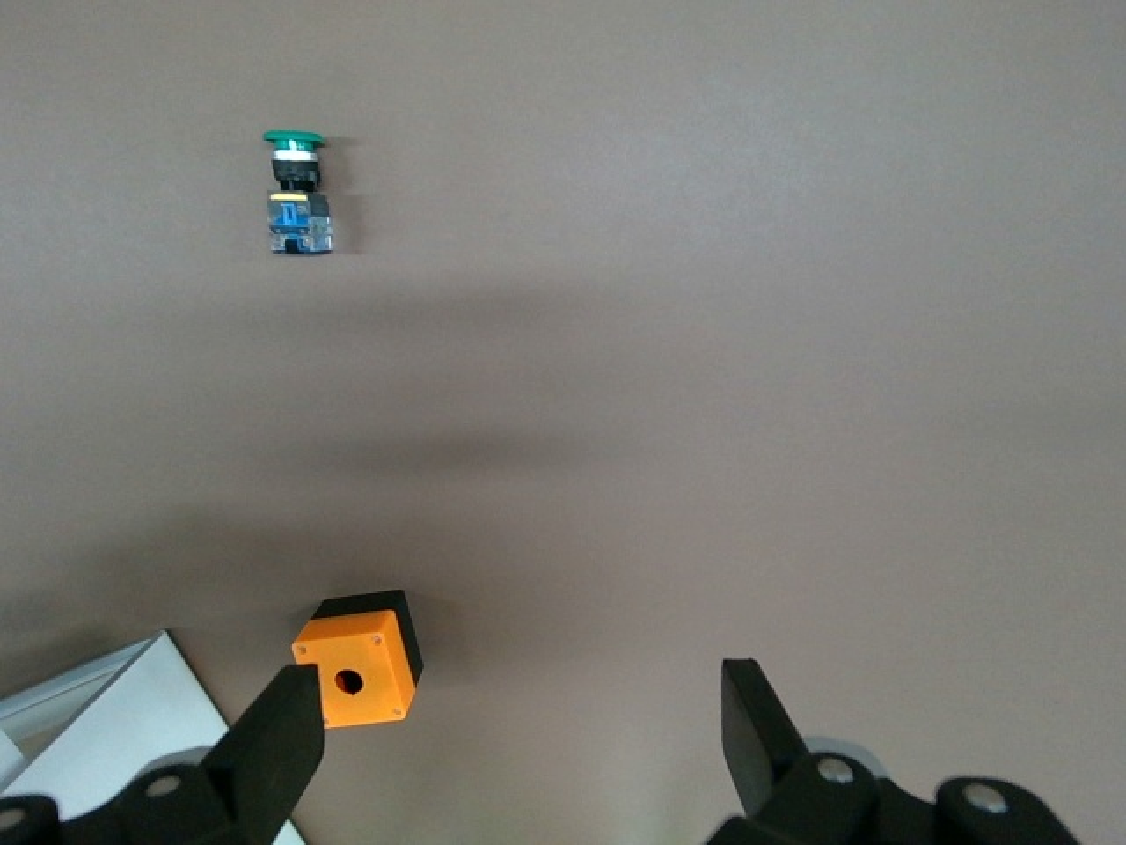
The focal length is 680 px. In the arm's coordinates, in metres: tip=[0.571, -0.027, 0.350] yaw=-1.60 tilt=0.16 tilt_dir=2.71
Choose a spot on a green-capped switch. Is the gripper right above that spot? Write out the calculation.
Green-capped switch: at (296, 192)
Going straight down, the gripper lands at: (577, 382)
Offset right in the image ≈ -0.182 m
Offset up in the image ≈ 0.135 m
Image right, in the arm's axes = (cos(yaw), sin(yaw)) = (cos(-1.60), sin(-1.60)) = (-0.029, -1.000)
Image up, in the arm's axes = (-sin(yaw), cos(yaw)) = (1.000, -0.029)
Move = offset right * image right + offset up * image up = -0.182 * (-0.029, -1.000) + 0.135 * (1.000, -0.029) = (0.140, 0.178) m
Target = tip + move = (0.571, -0.027) + (0.140, 0.178) = (0.711, 0.151) m
Distance to move = sqrt(0.140^2 + 0.178^2) = 0.226 m
Lined up (within 0.02 m)? 0.226 >= 0.02, so no
